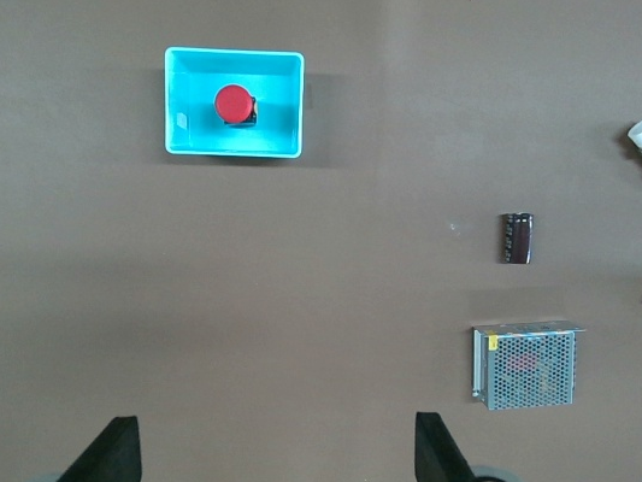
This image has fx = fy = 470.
camera range gap the surface at <416, 351> over the surface at <177, 68> ... 0.10 m
range to the surface at <29, 350> ... 0.58 m
lens-to-surface at <119, 174> distance ... 0.56 m
the surface at <419, 250> distance from viewpoint ... 0.59 m
